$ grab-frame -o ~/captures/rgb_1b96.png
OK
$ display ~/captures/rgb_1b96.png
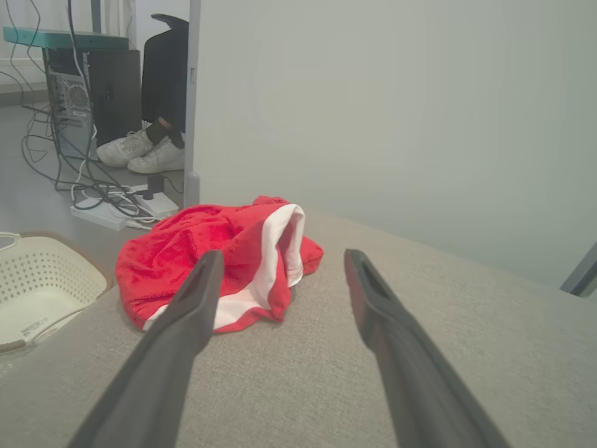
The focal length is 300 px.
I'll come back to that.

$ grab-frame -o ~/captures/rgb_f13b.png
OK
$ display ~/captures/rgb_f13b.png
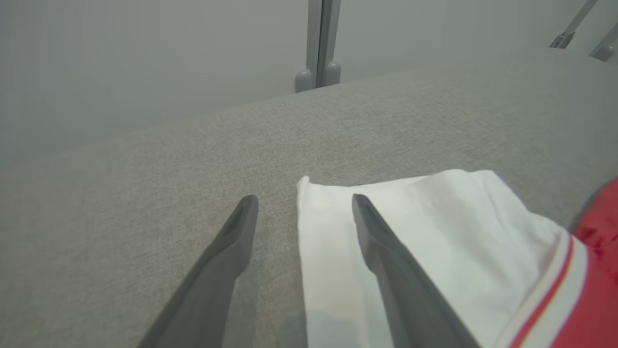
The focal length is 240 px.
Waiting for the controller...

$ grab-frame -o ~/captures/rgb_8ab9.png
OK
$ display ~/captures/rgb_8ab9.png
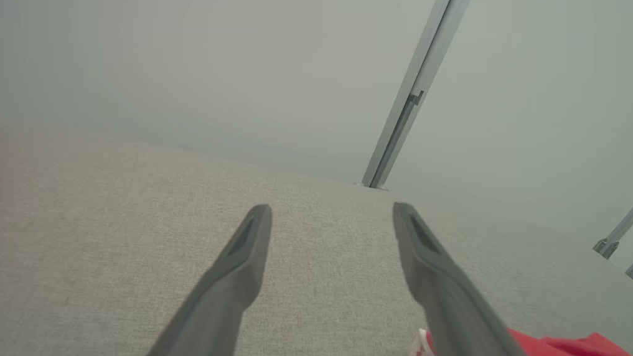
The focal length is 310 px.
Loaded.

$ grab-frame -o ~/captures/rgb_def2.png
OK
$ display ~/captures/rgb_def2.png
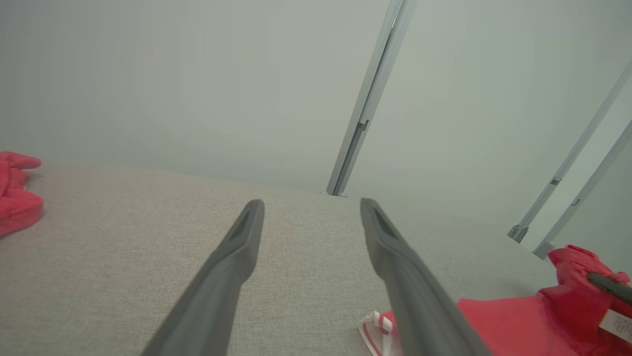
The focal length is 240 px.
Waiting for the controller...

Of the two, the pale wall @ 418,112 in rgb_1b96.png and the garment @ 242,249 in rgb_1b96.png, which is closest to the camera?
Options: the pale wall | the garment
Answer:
the garment
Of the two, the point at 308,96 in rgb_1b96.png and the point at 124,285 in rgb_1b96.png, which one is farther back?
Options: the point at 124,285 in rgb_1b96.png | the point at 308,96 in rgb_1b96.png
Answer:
the point at 308,96 in rgb_1b96.png
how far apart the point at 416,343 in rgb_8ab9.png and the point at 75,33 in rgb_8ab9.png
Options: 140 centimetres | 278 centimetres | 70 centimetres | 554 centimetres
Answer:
70 centimetres
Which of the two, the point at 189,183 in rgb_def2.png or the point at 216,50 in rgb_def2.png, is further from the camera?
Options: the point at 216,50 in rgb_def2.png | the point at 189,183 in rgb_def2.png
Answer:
the point at 216,50 in rgb_def2.png
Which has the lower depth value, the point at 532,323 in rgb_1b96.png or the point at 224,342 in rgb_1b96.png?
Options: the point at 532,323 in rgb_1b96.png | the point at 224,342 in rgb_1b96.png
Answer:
the point at 224,342 in rgb_1b96.png
